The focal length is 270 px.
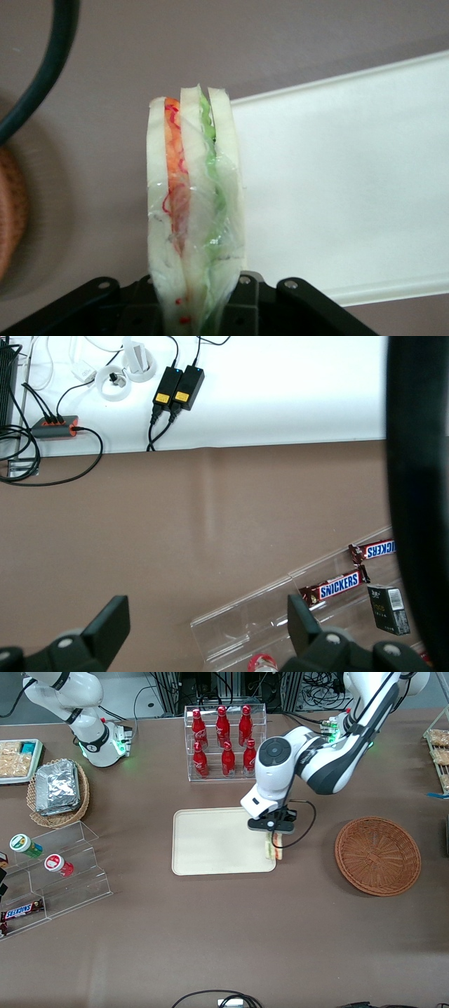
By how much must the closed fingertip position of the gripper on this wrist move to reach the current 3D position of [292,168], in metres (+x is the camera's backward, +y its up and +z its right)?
(-0.151, 0.055, 0.088)

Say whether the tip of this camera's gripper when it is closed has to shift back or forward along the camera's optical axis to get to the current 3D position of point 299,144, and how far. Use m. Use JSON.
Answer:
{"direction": "forward", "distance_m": 0.147}

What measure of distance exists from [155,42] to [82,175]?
186mm

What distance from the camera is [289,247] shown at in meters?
0.33

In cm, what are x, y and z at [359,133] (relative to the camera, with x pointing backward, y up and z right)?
(-30.2, 4.2, 14.9)

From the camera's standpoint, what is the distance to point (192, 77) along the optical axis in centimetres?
31.2

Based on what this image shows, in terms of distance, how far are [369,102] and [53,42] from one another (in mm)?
371

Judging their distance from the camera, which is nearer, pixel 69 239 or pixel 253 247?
pixel 253 247

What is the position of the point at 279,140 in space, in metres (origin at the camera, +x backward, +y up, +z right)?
(-0.311, 0.036, 0.061)

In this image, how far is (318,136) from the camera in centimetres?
30.7

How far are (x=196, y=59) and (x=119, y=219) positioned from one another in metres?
0.22

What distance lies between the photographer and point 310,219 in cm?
32.2

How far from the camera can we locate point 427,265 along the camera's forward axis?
31.7 cm

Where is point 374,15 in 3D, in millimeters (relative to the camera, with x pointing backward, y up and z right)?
(-284, 164, 155)

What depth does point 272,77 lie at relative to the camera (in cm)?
30.3

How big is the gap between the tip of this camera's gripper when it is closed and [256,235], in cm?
17.5

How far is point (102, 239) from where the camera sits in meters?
0.35

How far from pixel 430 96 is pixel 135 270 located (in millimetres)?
403

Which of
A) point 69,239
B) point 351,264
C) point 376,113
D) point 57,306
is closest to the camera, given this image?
point 57,306

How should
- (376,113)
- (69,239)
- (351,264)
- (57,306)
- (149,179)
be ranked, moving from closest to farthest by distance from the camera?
1. (57,306)
2. (149,179)
3. (376,113)
4. (351,264)
5. (69,239)

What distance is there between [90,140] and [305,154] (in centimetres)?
26.0

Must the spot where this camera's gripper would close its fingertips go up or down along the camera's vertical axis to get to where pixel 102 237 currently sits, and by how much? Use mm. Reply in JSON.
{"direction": "down", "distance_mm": 34}

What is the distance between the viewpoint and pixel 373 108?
0.30 m

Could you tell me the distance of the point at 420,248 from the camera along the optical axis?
1.034 ft

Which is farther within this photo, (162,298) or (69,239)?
(69,239)

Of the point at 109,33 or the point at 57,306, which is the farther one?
the point at 109,33

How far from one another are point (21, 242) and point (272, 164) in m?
0.35
